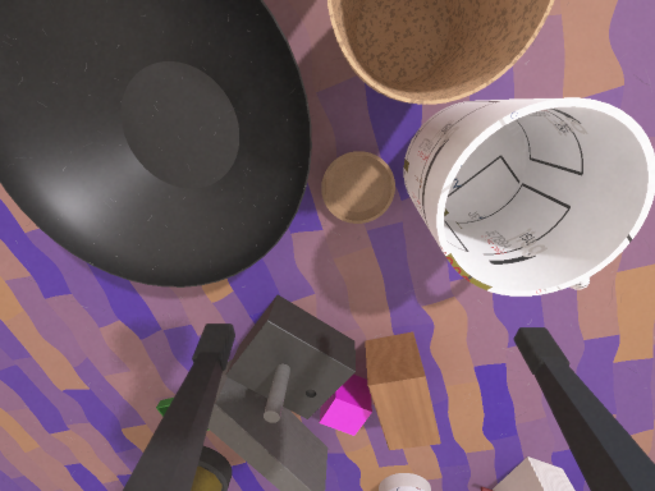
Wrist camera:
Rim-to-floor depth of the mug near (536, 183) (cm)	10.2 cm
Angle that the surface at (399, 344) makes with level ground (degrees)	90 deg
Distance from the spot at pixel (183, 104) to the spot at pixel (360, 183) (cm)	14.1 cm
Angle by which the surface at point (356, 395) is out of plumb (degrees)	0 deg
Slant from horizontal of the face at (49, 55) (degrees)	40 deg
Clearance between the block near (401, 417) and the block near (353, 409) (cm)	0.8 cm
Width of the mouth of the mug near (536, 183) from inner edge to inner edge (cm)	8.5 cm
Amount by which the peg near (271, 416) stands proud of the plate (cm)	4.7 cm
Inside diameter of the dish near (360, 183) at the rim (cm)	5.1 cm
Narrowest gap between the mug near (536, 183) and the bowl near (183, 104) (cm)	6.4 cm
